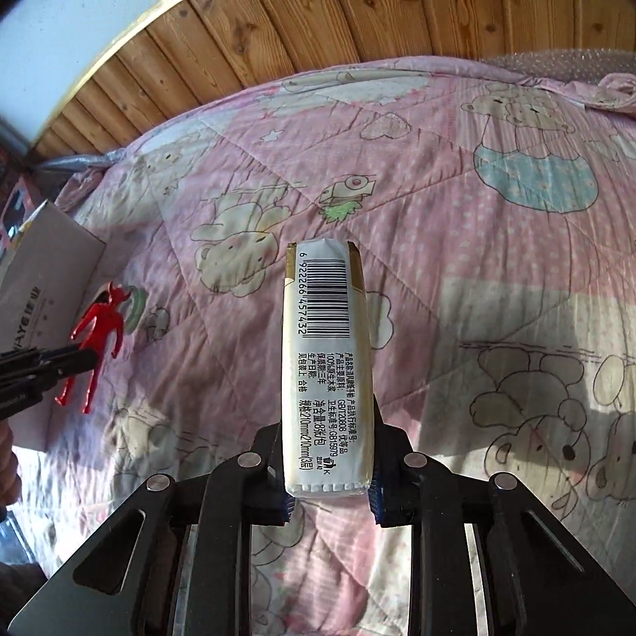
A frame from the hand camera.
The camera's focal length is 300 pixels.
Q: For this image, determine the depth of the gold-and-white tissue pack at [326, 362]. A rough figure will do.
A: Approx. 3 inches.
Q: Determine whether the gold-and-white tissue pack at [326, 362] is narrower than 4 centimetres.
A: Yes.
